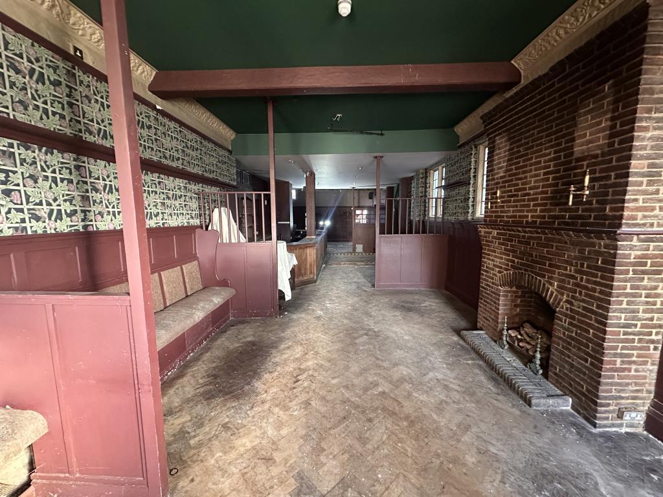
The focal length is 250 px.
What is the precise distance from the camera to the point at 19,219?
1.65 metres

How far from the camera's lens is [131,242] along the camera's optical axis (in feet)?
3.98

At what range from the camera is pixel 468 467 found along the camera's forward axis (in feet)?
5.00

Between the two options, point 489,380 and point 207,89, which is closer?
point 489,380

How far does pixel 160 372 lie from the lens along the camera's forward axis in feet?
7.64

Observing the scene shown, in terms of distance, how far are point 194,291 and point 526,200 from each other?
4072mm

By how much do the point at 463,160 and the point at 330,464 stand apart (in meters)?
5.00

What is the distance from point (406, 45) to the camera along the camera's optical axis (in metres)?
2.49

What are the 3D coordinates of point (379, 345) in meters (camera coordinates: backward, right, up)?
(-3.00, 0.57, -1.15)

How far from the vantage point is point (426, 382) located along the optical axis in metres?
2.32

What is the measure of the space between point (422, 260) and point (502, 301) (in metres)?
2.46

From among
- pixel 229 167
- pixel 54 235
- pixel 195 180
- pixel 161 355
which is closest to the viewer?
pixel 54 235

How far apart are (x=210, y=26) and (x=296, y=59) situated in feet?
2.78

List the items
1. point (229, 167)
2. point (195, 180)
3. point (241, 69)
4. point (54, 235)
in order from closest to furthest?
point (54, 235) < point (241, 69) < point (195, 180) < point (229, 167)

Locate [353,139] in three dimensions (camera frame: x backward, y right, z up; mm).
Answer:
(-5141, 453, 2213)

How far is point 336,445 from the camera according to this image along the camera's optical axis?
1.67 m

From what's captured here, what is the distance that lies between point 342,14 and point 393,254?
406 cm

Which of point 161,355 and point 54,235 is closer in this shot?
point 54,235

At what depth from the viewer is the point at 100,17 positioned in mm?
2102

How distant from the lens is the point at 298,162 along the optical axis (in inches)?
230

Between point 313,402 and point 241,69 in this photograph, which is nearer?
point 313,402

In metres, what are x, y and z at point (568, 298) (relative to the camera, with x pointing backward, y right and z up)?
(-2.06, 1.93, -0.41)

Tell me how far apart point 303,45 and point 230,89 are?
986 millimetres
